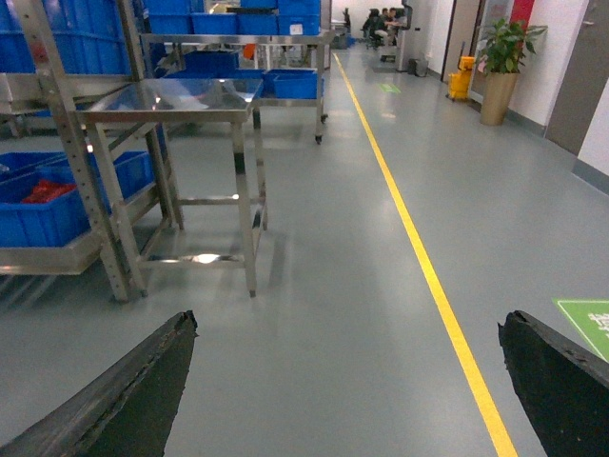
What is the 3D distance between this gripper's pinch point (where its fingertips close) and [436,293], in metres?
1.668

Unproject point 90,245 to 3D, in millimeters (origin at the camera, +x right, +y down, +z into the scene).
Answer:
(-812, 30, 1406)

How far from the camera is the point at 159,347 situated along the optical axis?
0.081 metres

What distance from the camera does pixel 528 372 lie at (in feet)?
0.295

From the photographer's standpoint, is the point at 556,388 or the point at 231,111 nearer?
the point at 556,388

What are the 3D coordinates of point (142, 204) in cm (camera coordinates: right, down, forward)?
(-82.9, -16.1, 187.6)

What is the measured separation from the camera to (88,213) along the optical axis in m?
1.365

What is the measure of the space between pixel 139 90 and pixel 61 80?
0.377 meters

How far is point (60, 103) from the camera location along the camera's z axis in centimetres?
116.0

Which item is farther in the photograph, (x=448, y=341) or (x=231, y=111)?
(x=448, y=341)

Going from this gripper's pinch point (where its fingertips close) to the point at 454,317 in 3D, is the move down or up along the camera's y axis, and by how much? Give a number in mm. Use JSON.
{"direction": "down", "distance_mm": 301}

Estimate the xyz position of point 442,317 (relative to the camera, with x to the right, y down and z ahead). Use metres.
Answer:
(0.525, 0.324, 1.534)

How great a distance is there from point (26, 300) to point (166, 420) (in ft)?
6.385

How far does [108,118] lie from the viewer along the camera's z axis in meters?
1.220

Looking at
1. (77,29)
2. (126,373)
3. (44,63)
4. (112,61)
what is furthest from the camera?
(112,61)

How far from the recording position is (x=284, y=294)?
5.436ft

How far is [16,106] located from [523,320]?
1.352 metres

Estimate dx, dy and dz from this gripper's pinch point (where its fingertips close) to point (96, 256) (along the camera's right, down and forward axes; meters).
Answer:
(-0.820, 0.052, 1.341)

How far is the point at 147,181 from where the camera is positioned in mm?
2076

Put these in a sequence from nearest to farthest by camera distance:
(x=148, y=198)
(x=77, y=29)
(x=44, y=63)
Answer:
(x=44, y=63), (x=77, y=29), (x=148, y=198)

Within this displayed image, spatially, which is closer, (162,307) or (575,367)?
(575,367)

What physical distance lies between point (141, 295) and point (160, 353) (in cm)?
173.0

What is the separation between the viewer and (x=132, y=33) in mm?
1642

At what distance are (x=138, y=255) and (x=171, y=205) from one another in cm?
55.1

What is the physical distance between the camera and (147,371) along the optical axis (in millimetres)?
75

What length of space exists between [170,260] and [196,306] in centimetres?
21.7

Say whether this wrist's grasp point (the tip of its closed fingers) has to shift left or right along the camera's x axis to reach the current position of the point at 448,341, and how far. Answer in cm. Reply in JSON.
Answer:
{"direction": "right", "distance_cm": 50.4}
